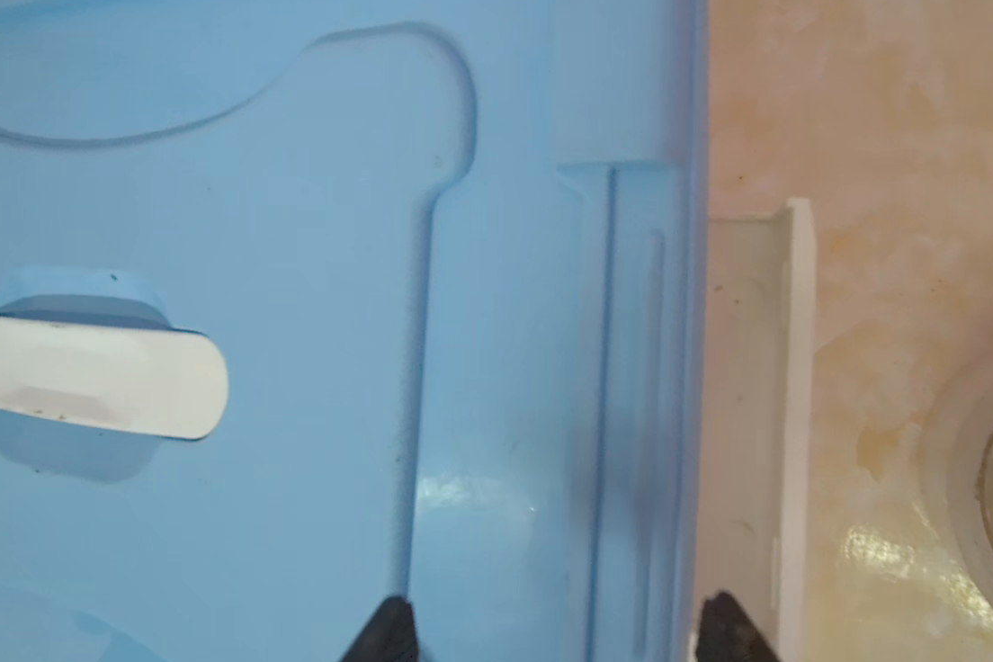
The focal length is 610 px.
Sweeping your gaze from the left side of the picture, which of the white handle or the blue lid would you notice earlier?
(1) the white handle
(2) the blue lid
1
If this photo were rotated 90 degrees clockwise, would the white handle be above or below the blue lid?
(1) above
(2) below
1
